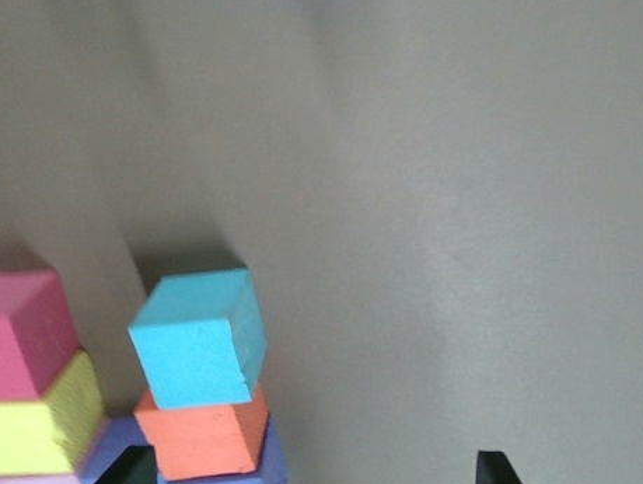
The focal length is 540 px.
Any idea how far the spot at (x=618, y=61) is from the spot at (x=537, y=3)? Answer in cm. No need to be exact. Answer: around 6 cm
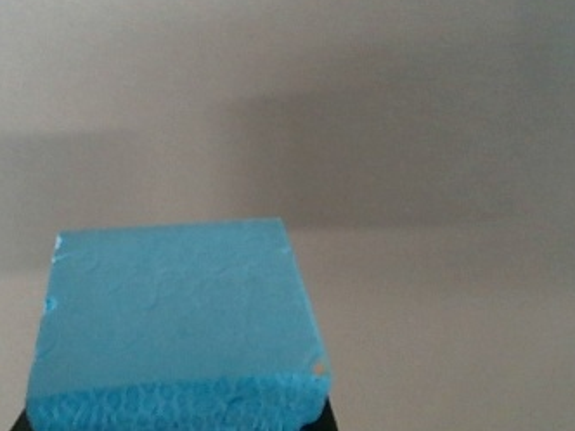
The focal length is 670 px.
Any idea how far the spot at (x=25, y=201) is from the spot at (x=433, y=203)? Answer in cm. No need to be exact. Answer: around 17 cm
